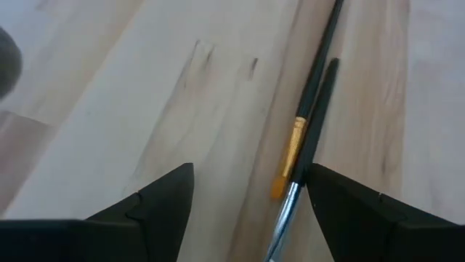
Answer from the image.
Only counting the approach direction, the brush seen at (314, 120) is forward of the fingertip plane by 1 inch.
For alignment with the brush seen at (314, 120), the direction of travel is right.
